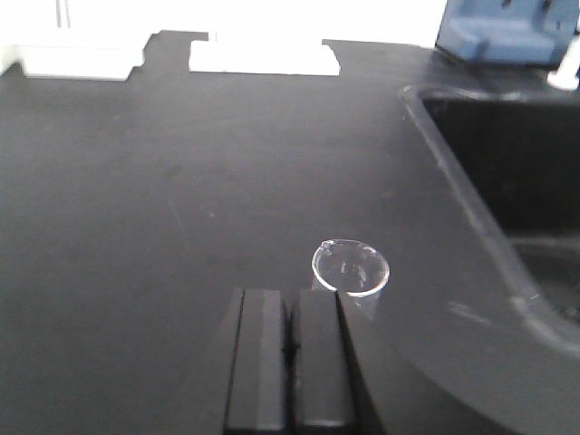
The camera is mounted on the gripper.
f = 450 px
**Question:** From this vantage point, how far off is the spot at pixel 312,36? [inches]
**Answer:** Somewhere near 25.7 inches.

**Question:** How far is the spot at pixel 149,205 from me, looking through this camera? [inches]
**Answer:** The spot at pixel 149,205 sits about 15.9 inches away.

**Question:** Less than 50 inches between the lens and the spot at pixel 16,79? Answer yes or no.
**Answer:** yes

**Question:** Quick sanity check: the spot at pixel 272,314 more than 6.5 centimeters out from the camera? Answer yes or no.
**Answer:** yes

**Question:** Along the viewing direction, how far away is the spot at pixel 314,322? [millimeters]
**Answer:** 102 millimeters or so.

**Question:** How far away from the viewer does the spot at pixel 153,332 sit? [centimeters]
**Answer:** The spot at pixel 153,332 sits about 30.0 centimeters away.

